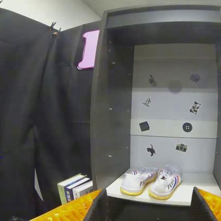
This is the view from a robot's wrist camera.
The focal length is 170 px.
How far back from the lens is the dark shoe cabinet at pixel column 113, row 100?
A: 22.0 in
B: 42.2 in
-> A: 22.0 in
What's the depth of the surface at column 125, row 154 in this frame?
A: 5.4 in
B: 25.8 in
C: 56.3 in
D: 11.8 in
-> B: 25.8 in
What distance separates the dark shoe cabinet at pixel column 113, row 100 from the surface at column 203, row 18?
A: 15.8 in
B: 10.5 in
-> A: 15.8 in
